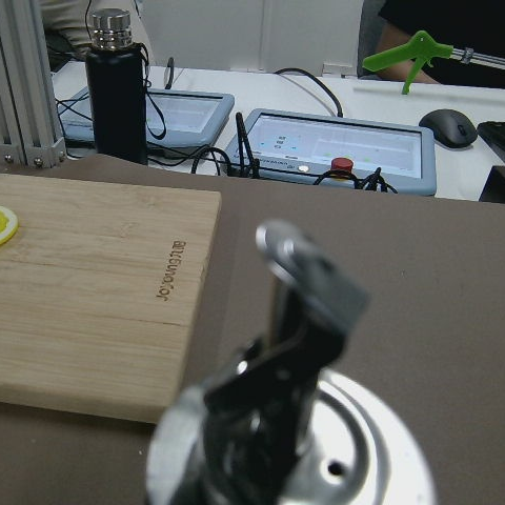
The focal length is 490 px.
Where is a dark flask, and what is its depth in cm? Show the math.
Location: (114, 60)
Edge pixels: (88, 87), (143, 85)
Size in pixels = √((143 − 88)² + (87 − 85)²) = 55 px
Physical size ≈ 6.8 cm
Distance from the camera = focal length × physical size ÷ size in pixels = 490 × 6.8 ÷ 55 = 60.6 cm
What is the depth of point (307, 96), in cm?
98.4
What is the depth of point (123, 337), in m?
0.308
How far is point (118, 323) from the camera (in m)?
0.318
